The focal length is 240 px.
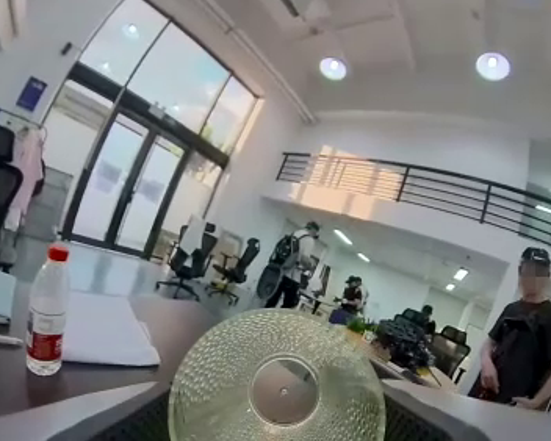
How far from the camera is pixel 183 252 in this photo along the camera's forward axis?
9.572 feet

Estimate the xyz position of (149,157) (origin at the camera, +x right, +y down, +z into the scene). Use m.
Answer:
(-2.193, -1.181, 3.926)

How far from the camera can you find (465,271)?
3.910 m

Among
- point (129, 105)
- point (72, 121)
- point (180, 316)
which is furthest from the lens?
point (129, 105)

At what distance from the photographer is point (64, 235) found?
298.4 centimetres

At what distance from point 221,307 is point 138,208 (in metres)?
2.322

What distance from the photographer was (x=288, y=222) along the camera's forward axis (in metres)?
6.489

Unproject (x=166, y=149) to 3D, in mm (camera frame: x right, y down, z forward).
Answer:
(-1967, -1358, 4150)

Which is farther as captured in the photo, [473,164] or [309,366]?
[473,164]

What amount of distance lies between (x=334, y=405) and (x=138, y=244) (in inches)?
185.44

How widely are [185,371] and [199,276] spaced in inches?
126.22

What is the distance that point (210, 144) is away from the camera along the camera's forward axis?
4.731 metres

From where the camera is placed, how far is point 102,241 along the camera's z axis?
11.505ft

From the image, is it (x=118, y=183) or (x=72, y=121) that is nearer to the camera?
(x=72, y=121)

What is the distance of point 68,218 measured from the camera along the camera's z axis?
118.13 inches

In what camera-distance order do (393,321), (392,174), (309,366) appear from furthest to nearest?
(392,174) → (393,321) → (309,366)

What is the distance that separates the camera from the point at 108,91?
313.3 cm

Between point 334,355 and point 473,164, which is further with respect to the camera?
point 473,164

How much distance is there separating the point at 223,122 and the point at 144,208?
2349 millimetres

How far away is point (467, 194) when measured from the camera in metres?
3.442

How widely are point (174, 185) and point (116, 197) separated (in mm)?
1093

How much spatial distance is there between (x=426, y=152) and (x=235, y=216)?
4.029m

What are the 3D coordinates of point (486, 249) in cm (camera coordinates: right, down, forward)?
(334.0, 31.3, 304.9)
